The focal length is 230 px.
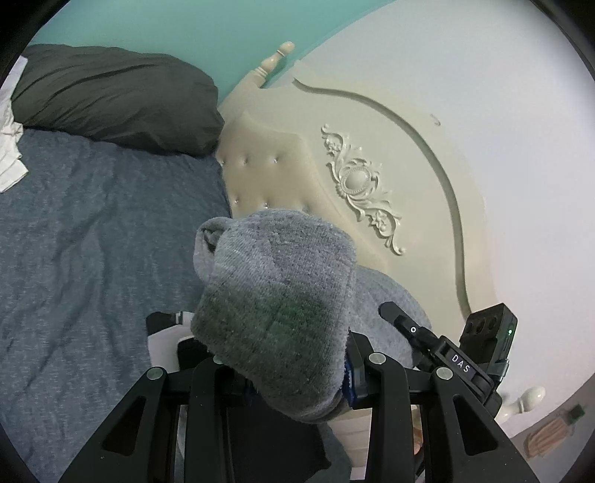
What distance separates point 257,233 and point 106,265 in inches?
18.80

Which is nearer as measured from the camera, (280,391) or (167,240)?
(280,391)

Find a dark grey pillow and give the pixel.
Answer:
(111, 96)

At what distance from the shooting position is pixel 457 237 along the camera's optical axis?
1.208 ft

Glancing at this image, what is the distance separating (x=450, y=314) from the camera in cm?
37.3

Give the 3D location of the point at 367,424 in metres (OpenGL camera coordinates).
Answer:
(0.190, -0.464, -0.461)

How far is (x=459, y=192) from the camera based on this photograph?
35.9 cm

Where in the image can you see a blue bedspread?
(93, 241)

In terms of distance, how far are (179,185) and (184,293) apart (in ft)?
1.138

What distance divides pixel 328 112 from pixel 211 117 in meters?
0.386

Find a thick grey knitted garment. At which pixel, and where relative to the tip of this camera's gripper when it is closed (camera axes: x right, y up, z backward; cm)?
[275, 297], offset (-0.6, 2.1, 6.2)

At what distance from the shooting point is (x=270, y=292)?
69 millimetres

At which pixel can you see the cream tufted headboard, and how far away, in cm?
(334, 178), 52.4 cm

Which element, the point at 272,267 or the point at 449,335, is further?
the point at 449,335

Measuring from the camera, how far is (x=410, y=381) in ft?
0.221

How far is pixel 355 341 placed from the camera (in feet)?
0.305

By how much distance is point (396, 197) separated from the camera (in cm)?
44.3

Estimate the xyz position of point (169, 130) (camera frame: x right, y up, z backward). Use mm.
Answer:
(-390, 370, -544)

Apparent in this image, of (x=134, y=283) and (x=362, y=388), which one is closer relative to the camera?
(x=362, y=388)

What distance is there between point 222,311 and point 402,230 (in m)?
0.446

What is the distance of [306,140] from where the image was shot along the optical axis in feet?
1.859
